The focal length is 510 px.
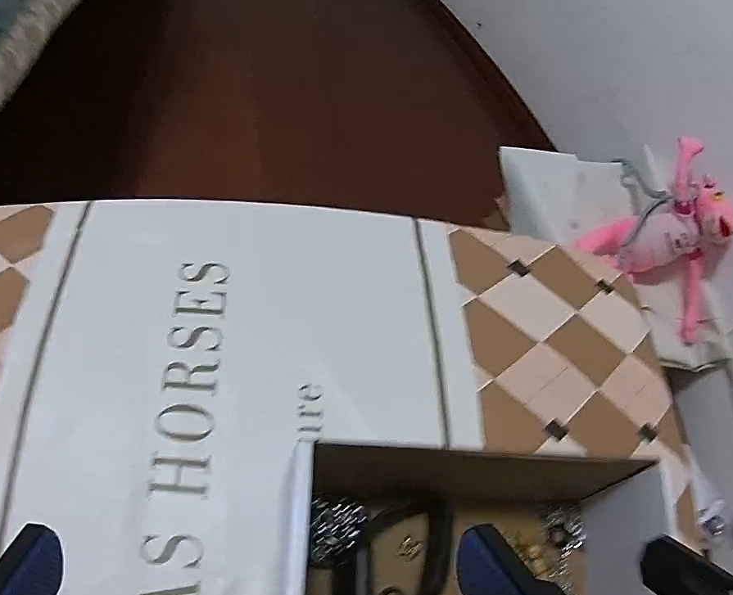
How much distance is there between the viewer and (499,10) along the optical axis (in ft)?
4.56

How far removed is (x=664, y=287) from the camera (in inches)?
31.43

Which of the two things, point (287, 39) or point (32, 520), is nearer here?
point (32, 520)

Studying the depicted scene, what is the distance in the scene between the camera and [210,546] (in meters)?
0.20

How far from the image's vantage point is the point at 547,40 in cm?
118.2

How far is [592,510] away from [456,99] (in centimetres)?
137.2

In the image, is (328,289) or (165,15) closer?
(328,289)

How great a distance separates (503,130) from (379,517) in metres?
1.36

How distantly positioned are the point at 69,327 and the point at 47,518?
0.11 metres

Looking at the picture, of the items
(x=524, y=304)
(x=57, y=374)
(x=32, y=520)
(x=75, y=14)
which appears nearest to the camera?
(x=32, y=520)

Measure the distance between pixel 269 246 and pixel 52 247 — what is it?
5.60 inches

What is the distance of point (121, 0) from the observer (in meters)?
1.52

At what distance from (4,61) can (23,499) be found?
549 mm

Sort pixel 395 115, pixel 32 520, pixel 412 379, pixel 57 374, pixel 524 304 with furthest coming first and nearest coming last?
pixel 395 115
pixel 524 304
pixel 412 379
pixel 57 374
pixel 32 520

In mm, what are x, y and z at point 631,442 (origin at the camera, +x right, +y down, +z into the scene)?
(183, 86, 296)

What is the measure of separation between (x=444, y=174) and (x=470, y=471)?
1.04 m

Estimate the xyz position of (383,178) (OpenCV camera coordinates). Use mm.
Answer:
(45, -263, 1099)

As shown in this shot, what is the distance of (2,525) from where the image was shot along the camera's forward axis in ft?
0.58

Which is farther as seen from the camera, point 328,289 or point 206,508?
point 328,289

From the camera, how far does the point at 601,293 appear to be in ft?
1.21

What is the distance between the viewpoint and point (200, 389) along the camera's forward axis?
24.6 cm

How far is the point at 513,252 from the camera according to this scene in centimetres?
36.5

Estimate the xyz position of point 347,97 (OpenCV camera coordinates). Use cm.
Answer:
(-2.8, -53.4, 127.4)
